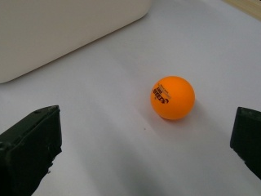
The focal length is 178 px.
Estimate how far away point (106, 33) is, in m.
0.23
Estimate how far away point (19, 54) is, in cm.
17.6
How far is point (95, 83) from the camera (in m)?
0.20
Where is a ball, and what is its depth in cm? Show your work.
Position in the image: (172, 97)
Opposite edges: (172, 76), (172, 120)
Size in pixels = 120 - 76 = 44 px
Physical size ≈ 3.9 cm
Distance from the camera = focal length · physical size / size in pixels = 178 · 3.9 / 44 = 15.8 cm
